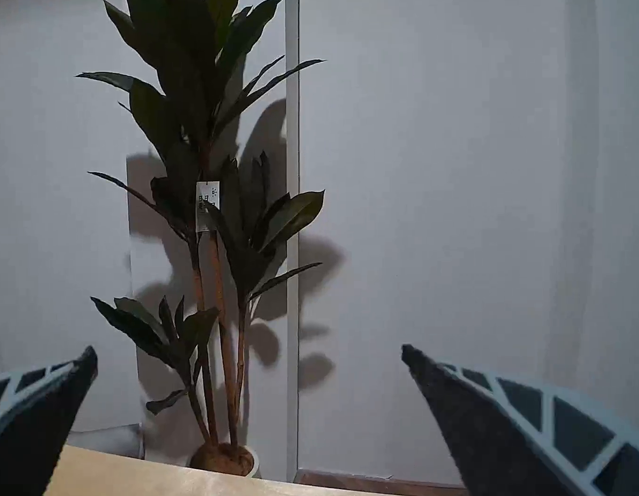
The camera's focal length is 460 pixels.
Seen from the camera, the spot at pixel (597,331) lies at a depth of 4.0 ft.
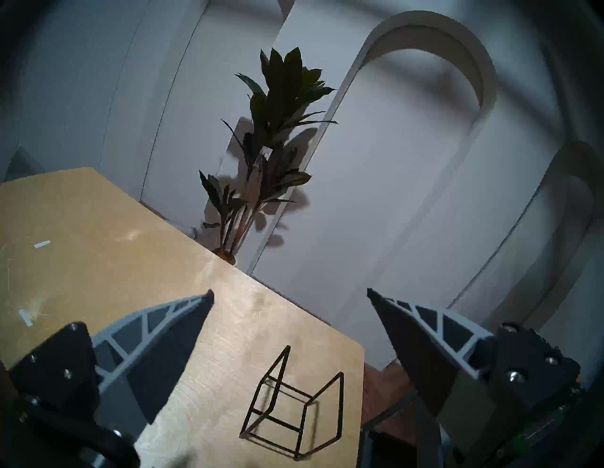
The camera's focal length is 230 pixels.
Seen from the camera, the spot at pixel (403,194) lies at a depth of 4.8 ft.
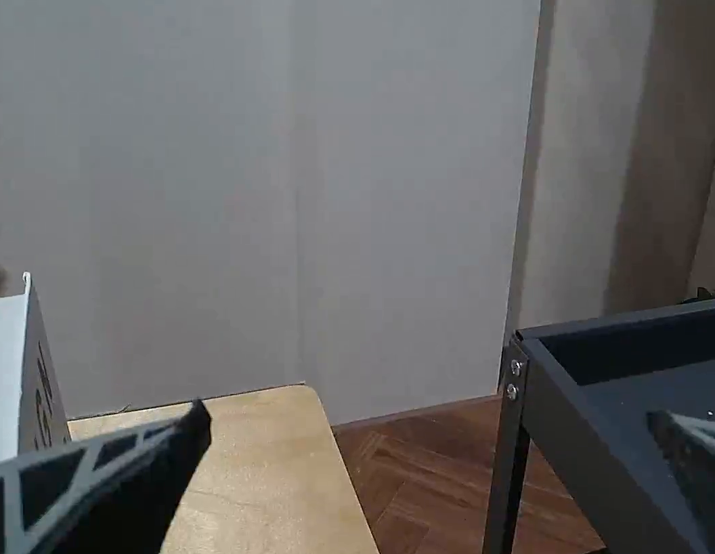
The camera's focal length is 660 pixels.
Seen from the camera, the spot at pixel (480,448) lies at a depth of 5.2 ft.
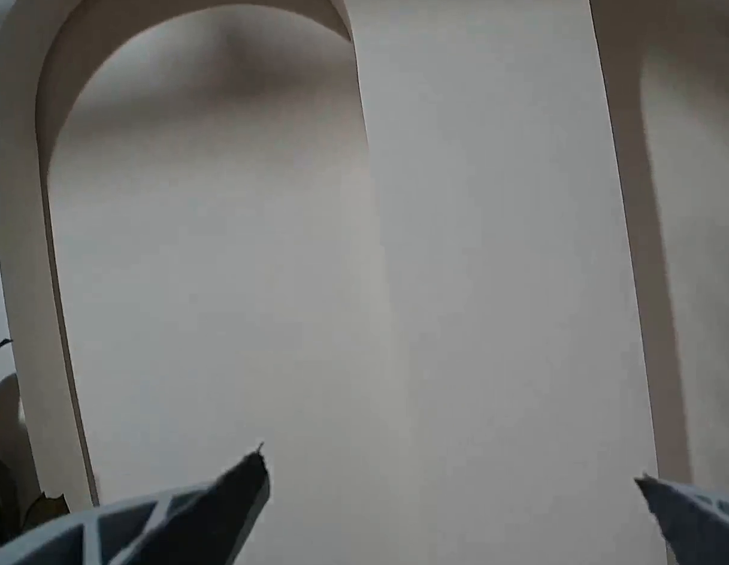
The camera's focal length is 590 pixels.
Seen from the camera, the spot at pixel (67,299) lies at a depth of 4.7 ft.
